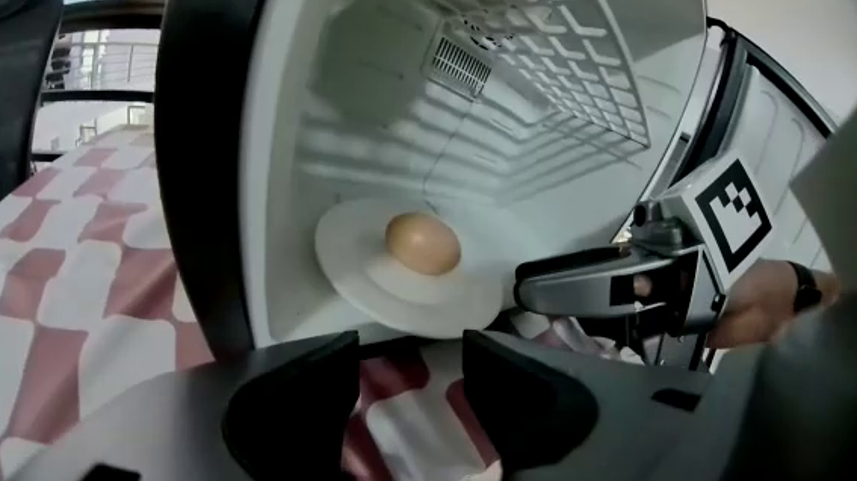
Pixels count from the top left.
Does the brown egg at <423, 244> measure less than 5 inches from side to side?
yes
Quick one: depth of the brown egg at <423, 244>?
5.9 inches
